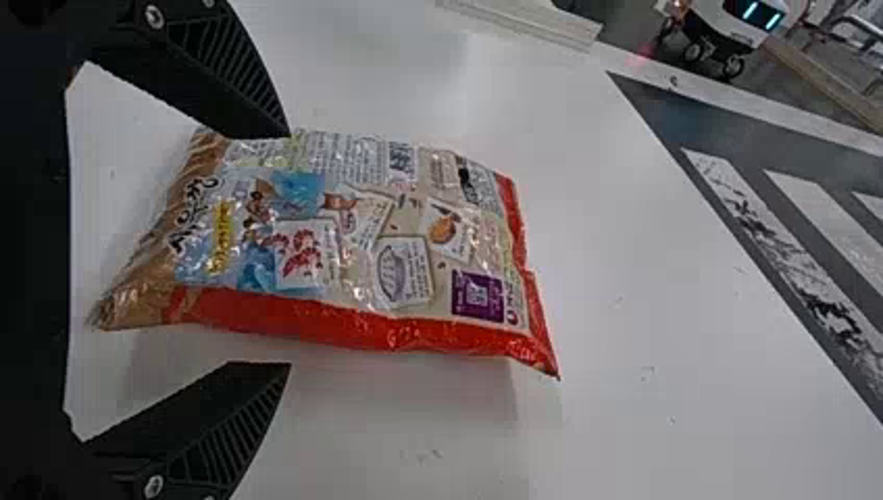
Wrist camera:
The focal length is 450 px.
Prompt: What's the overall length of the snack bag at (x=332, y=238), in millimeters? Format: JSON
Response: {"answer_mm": 198}

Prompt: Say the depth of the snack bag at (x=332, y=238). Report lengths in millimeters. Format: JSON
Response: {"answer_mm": 226}

